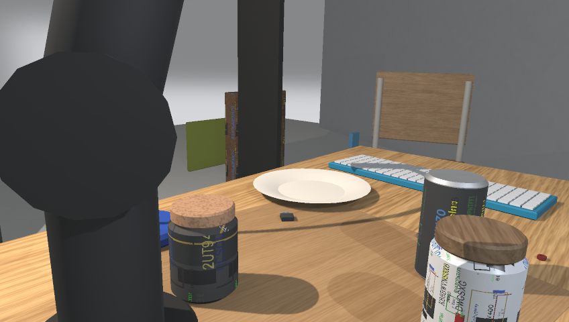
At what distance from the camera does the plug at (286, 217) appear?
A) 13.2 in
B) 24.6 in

B)

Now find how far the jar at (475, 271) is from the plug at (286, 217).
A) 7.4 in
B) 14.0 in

B)

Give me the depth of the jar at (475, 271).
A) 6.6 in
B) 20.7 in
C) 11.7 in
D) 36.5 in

C)

